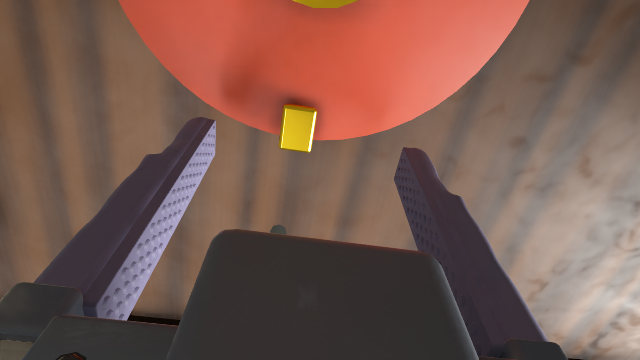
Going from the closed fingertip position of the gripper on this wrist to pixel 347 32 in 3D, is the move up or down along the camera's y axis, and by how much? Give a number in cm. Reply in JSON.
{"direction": "up", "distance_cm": 4.9}

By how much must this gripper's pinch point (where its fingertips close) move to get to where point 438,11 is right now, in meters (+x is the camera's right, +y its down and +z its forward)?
(0.054, -0.056, -0.012)

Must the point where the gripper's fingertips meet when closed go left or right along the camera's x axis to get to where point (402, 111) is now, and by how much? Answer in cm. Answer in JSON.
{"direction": "right", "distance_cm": 4.5}

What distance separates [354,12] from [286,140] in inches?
2.48

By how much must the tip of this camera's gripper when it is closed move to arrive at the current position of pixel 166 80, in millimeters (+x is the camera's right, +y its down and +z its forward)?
(-97, -53, 85)

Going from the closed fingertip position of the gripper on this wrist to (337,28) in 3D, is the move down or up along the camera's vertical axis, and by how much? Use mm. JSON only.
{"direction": "up", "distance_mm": 50}

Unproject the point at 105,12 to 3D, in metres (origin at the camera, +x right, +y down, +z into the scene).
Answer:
(-0.131, -0.102, 0.232)

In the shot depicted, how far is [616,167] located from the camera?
28.8cm

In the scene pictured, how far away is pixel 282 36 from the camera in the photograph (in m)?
0.160

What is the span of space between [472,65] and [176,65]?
0.438 feet

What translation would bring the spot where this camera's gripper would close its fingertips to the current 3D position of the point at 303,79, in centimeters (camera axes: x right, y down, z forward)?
(-0.2, -3.2, 0.1)

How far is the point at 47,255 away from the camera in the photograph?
327mm

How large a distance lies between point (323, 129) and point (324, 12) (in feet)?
0.176

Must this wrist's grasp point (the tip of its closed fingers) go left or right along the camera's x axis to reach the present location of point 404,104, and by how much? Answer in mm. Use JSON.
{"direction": "right", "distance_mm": 45}

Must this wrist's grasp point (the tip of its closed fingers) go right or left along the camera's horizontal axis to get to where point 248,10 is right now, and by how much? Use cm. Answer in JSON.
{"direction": "left", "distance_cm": 2.4}

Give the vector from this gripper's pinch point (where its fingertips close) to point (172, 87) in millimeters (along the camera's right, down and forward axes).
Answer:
(-94, -49, 87)

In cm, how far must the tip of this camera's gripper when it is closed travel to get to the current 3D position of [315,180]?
12.5

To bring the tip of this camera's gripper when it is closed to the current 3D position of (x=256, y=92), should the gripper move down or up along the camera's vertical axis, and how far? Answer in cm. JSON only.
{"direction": "up", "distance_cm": 2.7}

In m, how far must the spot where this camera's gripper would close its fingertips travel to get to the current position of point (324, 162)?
0.117

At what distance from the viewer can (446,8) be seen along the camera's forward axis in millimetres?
155
